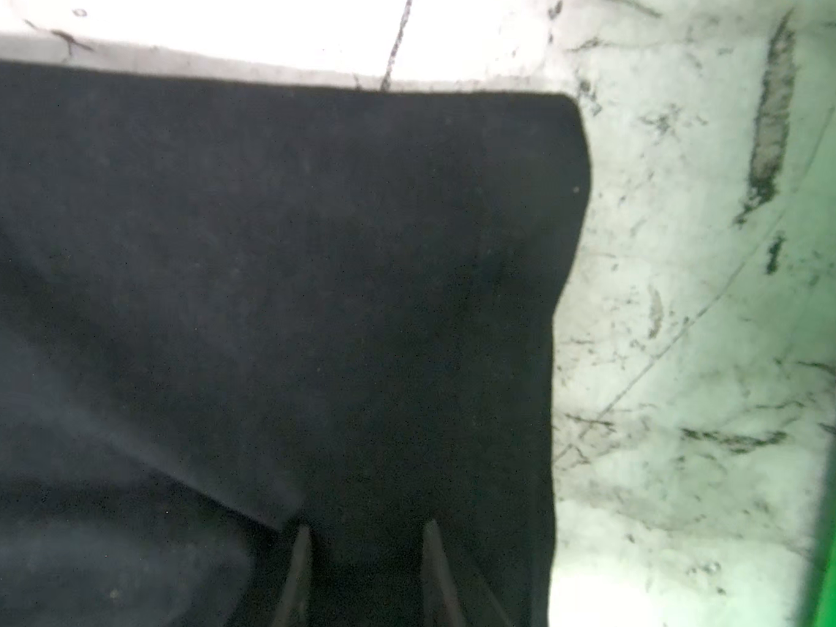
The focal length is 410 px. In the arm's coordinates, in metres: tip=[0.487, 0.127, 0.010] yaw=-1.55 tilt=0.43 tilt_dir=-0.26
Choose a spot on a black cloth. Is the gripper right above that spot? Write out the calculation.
Black cloth: at (173, 316)
Going straight down, the gripper lands at: (372, 553)
Offset right in the picture: about -0.043 m
Offset up in the picture: about 0.051 m
Picture right, in the arm's axes = (cos(yaw), sin(yaw)) = (cos(-1.55), sin(-1.55)) = (0.021, -1.000)
Picture up, in the arm's axes = (-sin(yaw), cos(yaw)) = (1.000, 0.021)
Move = offset right * picture right + offset up * picture up = -0.043 * (0.021, -1.000) + 0.051 * (1.000, 0.021) = (0.050, 0.044) m
New position = tip + move = (0.487, 0.127) + (0.050, 0.044) = (0.537, 0.171) m
Length of the move = sqrt(0.050^2 + 0.044^2) = 0.067 m
Lined up (within 0.02 m)? 0.067 >= 0.02, so no
